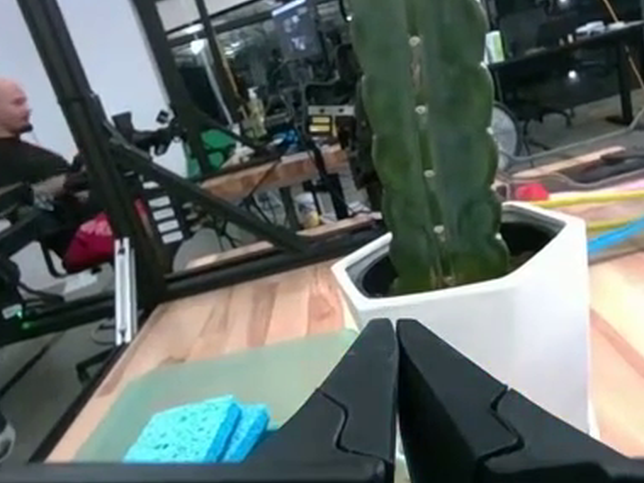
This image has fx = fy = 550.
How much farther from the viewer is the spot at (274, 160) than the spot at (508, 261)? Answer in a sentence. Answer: Compared with the spot at (508, 261), the spot at (274, 160) is farther from the lens by 154 cm.
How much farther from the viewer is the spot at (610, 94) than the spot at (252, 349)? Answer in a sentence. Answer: Compared with the spot at (252, 349), the spot at (610, 94) is farther from the lens by 389 cm.
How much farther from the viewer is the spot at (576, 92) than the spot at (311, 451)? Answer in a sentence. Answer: Compared with the spot at (311, 451), the spot at (576, 92) is farther from the lens by 440 cm.
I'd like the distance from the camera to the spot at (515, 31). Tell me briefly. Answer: The camera depth at the spot at (515, 31) is 424 cm.
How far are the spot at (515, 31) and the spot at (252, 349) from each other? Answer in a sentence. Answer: The 3D distance between the spot at (515, 31) and the spot at (252, 349) comes to 434 cm.
